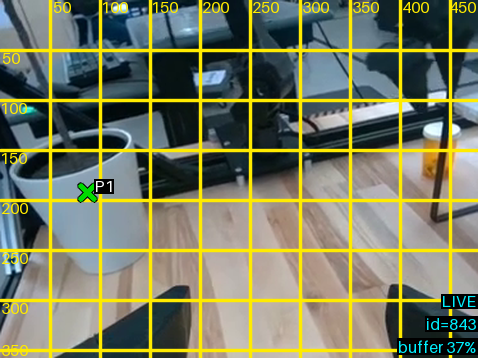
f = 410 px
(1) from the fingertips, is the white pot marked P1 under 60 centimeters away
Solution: Yes
